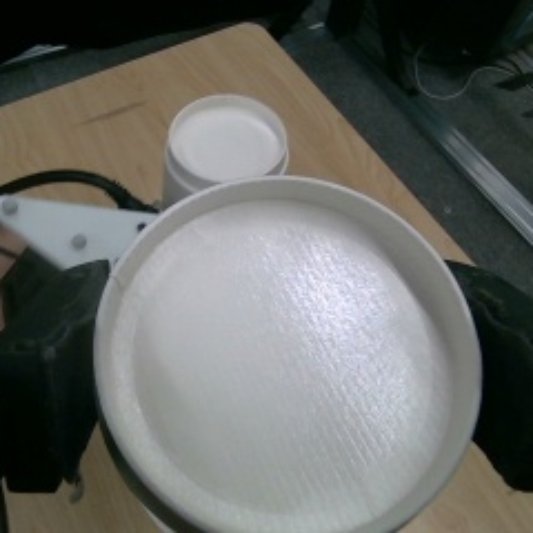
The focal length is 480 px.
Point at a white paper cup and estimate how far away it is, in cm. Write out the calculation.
Location: (225, 145)
Endpoints: (165, 157), (281, 124)
Size in pixels = √((281 - 165)² + (157 - 124)²) = 121 px
Real size ≈ 5.9 cm
Depth = focal length · real size / size in pixels = 480 · 5.9 / 121 = 23.4 cm
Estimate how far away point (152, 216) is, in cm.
21.2
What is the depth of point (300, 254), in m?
0.09
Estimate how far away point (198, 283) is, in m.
0.08
